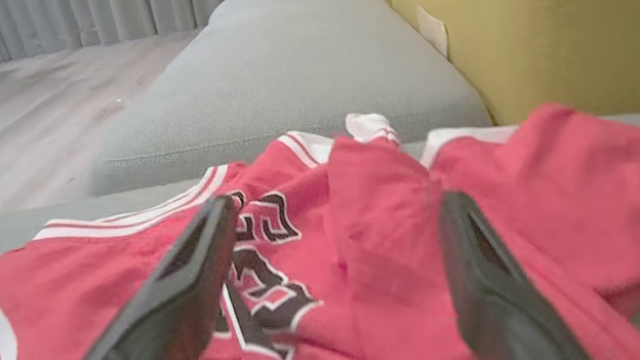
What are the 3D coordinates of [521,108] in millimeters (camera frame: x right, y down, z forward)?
(254, -91, 629)

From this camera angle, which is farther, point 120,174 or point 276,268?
point 120,174

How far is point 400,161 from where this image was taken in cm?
28.0

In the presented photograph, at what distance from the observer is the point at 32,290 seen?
286 mm

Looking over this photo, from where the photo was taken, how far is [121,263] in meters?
0.316

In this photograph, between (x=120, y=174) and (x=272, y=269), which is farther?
(x=120, y=174)

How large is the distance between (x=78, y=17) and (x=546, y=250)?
13.467ft

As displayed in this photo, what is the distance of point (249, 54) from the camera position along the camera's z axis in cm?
91.3

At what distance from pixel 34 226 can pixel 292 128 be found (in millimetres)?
321

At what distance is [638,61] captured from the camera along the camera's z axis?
54.1 centimetres

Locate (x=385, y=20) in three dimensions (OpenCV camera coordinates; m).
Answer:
(0.141, -0.348, 1.086)

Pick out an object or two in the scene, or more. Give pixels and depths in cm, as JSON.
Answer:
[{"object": "garment", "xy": [597, 222], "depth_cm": 24.7}]

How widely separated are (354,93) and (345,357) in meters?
0.504

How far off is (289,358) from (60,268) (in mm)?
170

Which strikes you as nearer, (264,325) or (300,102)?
(264,325)

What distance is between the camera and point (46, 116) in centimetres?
218.9

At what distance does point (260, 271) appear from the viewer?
292 millimetres

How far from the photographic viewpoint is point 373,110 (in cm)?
65.6
